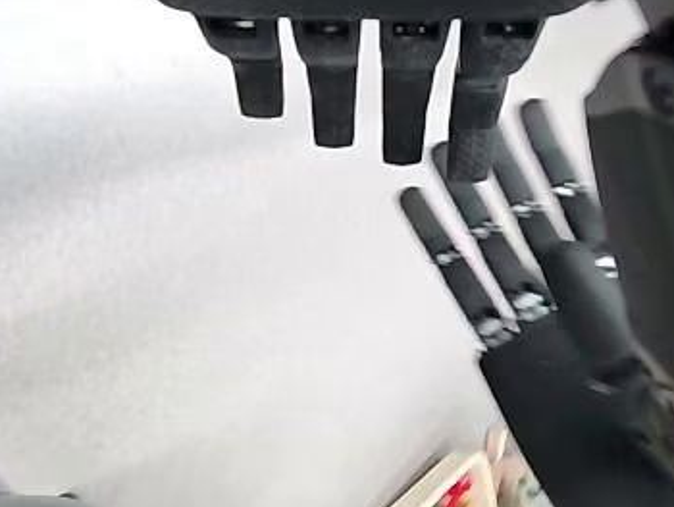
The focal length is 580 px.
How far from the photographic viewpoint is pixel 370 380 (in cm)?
103.8

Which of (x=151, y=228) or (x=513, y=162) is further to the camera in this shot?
(x=151, y=228)

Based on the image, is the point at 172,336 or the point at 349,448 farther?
the point at 349,448

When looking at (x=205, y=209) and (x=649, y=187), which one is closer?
(x=649, y=187)

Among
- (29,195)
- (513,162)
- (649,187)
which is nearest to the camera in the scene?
(649,187)

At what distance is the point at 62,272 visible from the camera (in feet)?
2.109

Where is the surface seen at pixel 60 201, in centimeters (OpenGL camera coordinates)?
(-29.1, 5.7, -62.9)

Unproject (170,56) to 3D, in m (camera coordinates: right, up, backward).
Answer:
(-0.195, 0.231, -0.676)

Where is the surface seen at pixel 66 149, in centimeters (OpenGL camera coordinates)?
(-28.4, 11.1, -62.3)

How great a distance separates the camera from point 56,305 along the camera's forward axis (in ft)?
2.113

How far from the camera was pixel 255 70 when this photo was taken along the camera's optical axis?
0.138m

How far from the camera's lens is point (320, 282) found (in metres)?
0.908

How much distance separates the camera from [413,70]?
0.137m

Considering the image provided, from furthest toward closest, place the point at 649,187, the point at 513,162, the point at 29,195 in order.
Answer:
the point at 29,195 > the point at 513,162 > the point at 649,187

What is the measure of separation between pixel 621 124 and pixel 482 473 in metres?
1.293

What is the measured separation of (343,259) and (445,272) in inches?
27.27

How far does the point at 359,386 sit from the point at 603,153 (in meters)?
0.975

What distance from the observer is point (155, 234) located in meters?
0.701

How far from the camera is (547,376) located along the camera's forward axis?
237 mm

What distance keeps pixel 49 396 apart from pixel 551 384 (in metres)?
0.581

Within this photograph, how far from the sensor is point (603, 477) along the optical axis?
0.228 metres

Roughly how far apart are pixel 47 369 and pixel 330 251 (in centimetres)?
41.5

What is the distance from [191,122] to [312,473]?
1.892ft
